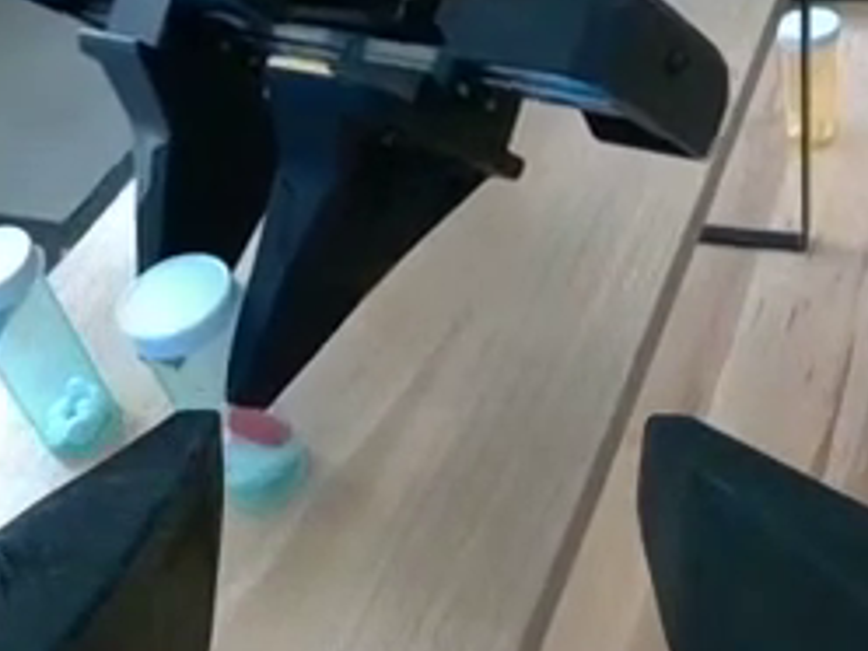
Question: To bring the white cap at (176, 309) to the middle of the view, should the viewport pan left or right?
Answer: left

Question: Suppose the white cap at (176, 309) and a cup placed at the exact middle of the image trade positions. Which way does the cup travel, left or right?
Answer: left

